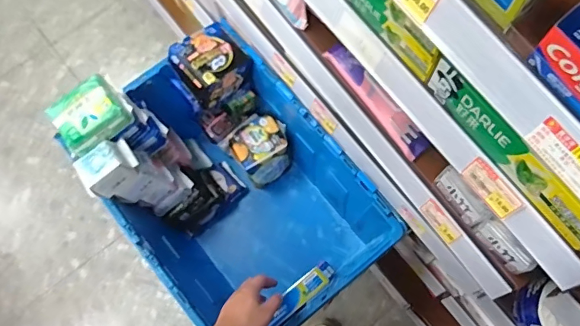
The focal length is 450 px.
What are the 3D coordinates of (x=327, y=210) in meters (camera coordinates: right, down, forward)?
(0.100, 0.125, 1.141)

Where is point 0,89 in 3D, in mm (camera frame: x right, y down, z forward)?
(-1106, -275, 1913)

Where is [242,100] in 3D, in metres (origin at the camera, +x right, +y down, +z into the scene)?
(-0.102, -0.138, 1.059)

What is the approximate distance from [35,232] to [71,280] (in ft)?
0.74

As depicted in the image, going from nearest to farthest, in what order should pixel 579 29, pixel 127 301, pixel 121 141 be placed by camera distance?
pixel 579 29
pixel 121 141
pixel 127 301

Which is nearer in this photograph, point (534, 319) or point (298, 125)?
point (534, 319)

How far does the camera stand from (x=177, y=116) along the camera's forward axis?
1108 mm

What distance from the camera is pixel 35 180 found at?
1.76 m

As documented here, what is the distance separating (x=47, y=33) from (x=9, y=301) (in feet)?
3.51

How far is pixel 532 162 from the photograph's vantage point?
41.4 centimetres

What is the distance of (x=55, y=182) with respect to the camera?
5.778ft

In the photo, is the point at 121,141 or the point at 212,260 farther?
the point at 212,260

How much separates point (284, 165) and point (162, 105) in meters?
0.31

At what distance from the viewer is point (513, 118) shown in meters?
0.36

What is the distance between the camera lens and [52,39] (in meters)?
1.98

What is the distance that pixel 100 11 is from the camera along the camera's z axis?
202.4cm

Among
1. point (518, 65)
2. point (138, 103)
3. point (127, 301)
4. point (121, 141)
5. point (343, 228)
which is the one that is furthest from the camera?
point (127, 301)

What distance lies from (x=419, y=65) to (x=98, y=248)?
4.938ft

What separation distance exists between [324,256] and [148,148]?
1.588 feet

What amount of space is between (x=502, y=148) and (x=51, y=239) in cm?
168.1

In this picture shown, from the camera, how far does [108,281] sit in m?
1.64

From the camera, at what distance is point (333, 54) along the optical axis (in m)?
0.69

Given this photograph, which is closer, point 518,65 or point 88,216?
point 518,65
